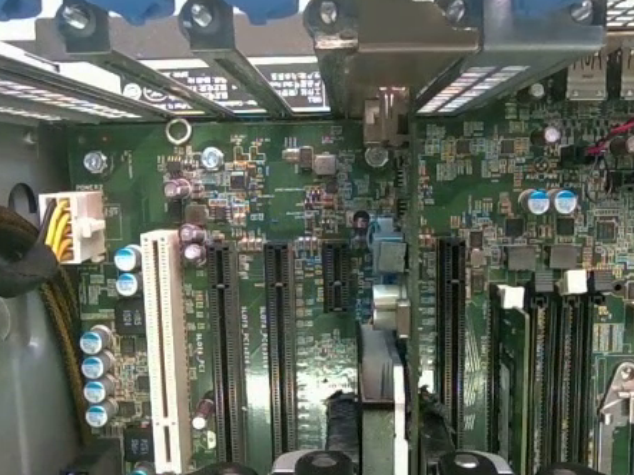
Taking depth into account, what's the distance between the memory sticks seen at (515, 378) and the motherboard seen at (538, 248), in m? It comes to 0.048m.
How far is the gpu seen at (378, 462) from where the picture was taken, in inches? Close to 5.0in.
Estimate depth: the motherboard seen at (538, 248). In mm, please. 199mm from the camera.
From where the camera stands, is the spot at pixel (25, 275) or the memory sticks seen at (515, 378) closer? Looks like the spot at pixel (25, 275).
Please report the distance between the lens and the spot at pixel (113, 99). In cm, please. I'd say 15.1cm.
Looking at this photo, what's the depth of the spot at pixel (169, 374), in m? I'd estimate 0.201m.
